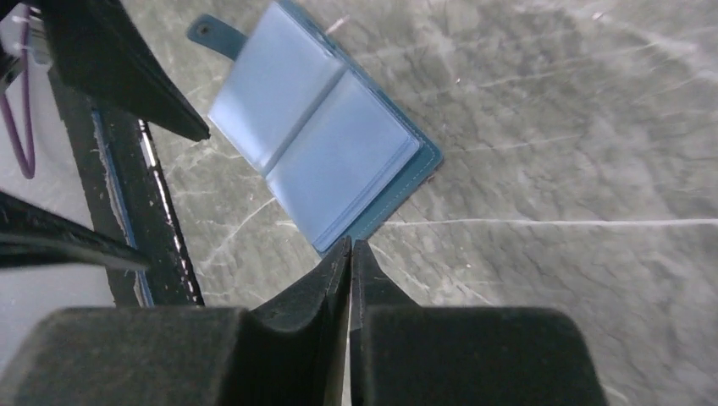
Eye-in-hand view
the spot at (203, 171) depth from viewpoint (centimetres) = 30
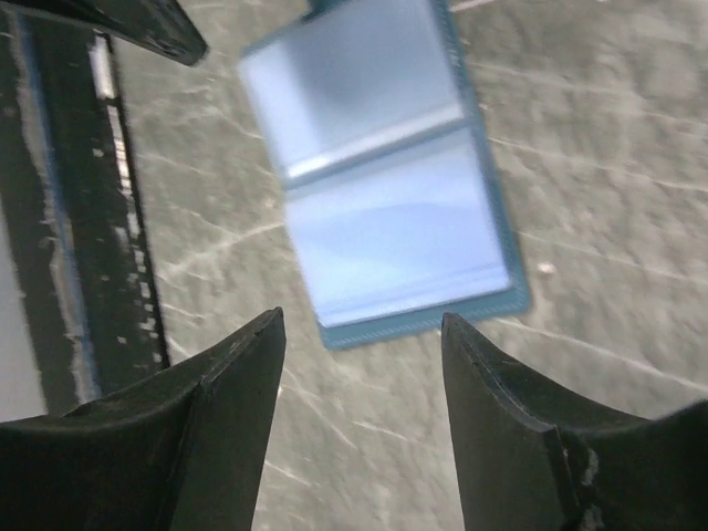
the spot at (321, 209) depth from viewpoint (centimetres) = 23
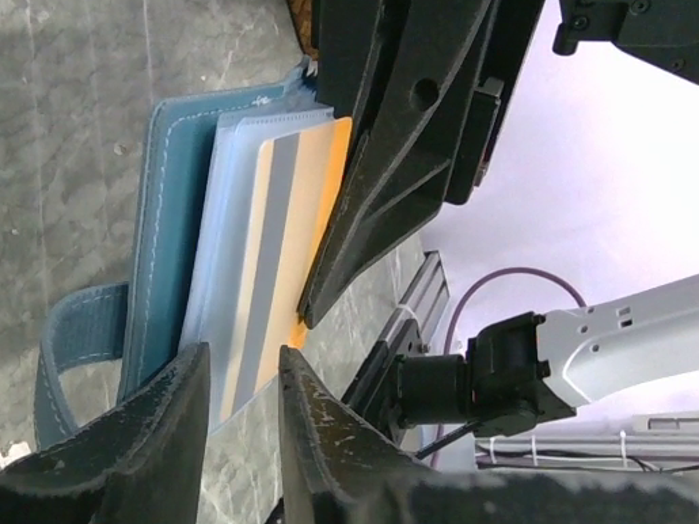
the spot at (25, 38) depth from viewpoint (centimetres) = 22
